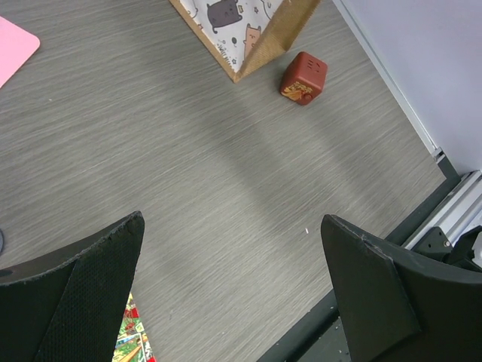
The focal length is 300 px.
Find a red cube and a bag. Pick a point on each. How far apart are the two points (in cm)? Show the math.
Red cube: at (305, 75), depth: about 46.6 cm
Bag: at (245, 33), depth: about 44.5 cm
Gap across the image: about 11.1 cm
Depth gap = 46.6 - 44.5 = 2.1 cm
Total distance = sqrt(gap across the image^2 + depth gap^2) = sqrt(11.1^2 + 2.1^2) = 11.3 cm
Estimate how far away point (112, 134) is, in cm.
39.7
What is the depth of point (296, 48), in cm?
55.2
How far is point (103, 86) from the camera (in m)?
0.409
